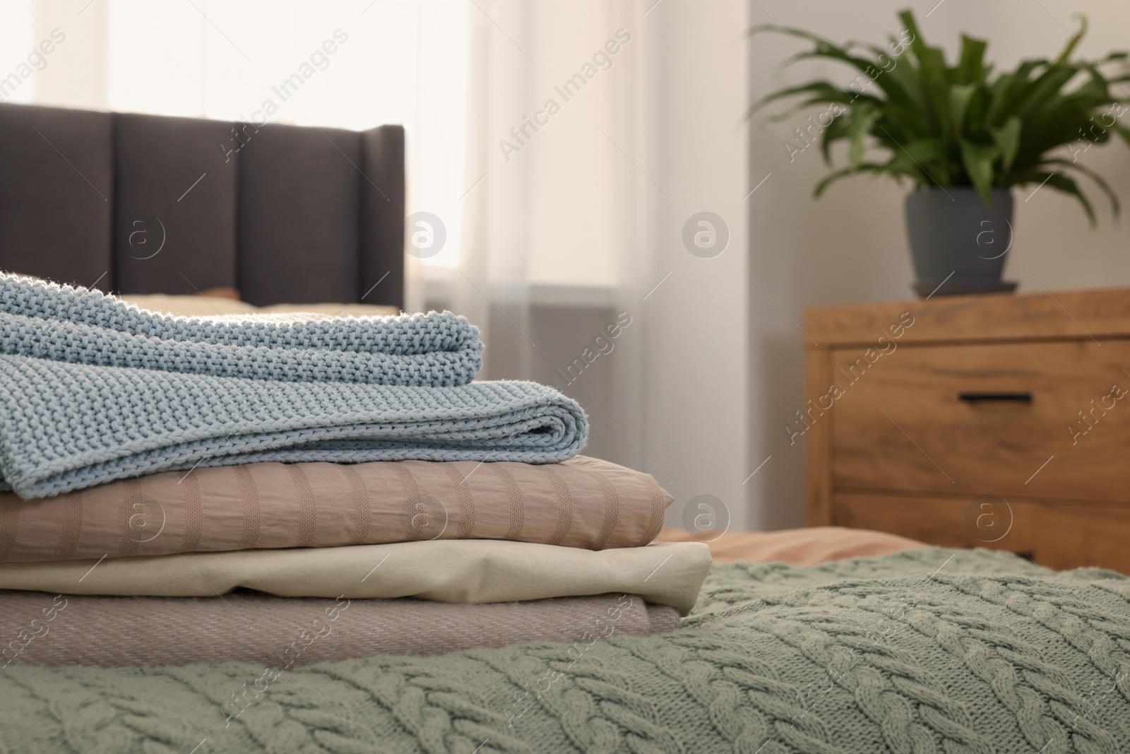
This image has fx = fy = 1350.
What depth would a depth sensor at the camera report for the spot at pixel column 743, row 263? Answer: 2.07 meters
what depth is the grey plant pot at Answer: 1.88 meters
Hey, which is nearer the camera, the spot at pixel column 670, row 49 or the black drawer handle at pixel column 996, row 397? Answer: the black drawer handle at pixel column 996, row 397
Give the depth of the spot at pixel column 423, row 20 relative to the camera. Answer: 1.91 meters
Estimate depth: the spot at pixel column 607, row 430. Answer: 2.14 meters
